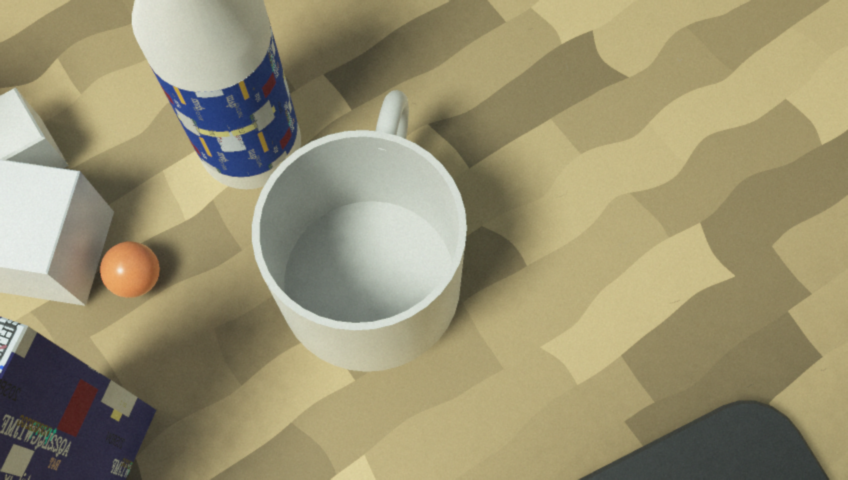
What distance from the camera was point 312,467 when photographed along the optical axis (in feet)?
1.407

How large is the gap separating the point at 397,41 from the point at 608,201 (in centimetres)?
14.6

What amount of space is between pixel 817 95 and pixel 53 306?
413mm

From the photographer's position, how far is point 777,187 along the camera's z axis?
47.8 cm

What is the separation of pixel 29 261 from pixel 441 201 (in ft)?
0.611

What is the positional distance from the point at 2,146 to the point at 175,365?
136 millimetres

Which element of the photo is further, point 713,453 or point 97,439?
point 713,453

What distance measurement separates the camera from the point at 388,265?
460 mm

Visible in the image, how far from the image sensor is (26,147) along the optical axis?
1.479ft

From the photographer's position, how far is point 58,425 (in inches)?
13.41

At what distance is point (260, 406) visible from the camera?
1.440ft

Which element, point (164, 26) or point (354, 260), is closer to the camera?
point (164, 26)

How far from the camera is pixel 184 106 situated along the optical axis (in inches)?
15.81

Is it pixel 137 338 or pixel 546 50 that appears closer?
pixel 137 338

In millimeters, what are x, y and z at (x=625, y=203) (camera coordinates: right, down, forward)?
(104, -19, 475)

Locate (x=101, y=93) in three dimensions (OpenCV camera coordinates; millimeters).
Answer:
(-174, -79, 499)

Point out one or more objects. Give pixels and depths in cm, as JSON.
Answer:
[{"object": "ball", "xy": [129, 269], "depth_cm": 43.6}]

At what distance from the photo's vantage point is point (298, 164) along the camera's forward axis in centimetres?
40.6
